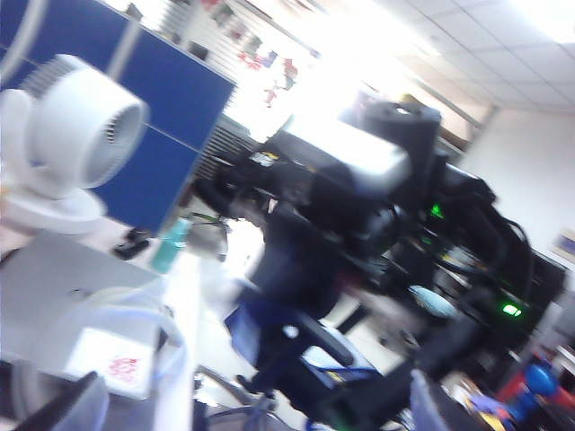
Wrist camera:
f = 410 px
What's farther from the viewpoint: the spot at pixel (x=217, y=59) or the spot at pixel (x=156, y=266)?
the spot at pixel (x=217, y=59)

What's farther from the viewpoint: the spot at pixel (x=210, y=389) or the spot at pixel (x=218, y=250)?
the spot at pixel (x=218, y=250)

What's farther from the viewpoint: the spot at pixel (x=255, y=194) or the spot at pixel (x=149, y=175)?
the spot at pixel (x=255, y=194)

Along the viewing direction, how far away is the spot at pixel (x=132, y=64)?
about 2.17 metres

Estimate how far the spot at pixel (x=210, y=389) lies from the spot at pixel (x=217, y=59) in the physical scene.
about 3.26 metres

